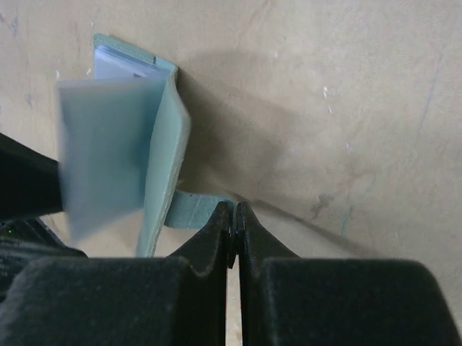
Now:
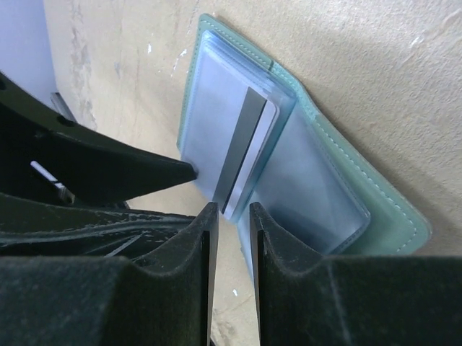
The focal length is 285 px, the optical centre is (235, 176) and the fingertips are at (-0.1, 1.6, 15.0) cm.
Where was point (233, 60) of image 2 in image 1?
[123, 59]
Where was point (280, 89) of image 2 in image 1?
[159, 72]
